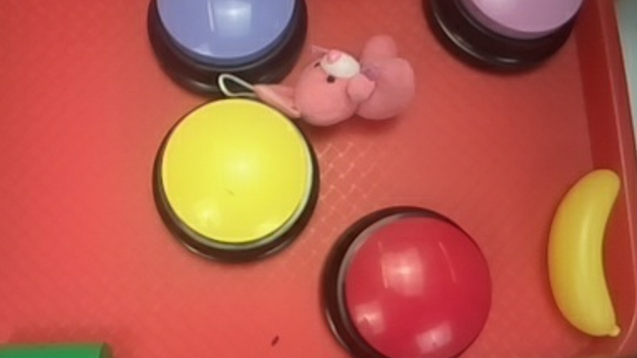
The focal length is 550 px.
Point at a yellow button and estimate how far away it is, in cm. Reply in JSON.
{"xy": [238, 163], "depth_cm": 25.9}
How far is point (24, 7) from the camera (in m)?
0.300
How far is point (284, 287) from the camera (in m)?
0.291
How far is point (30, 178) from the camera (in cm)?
29.3
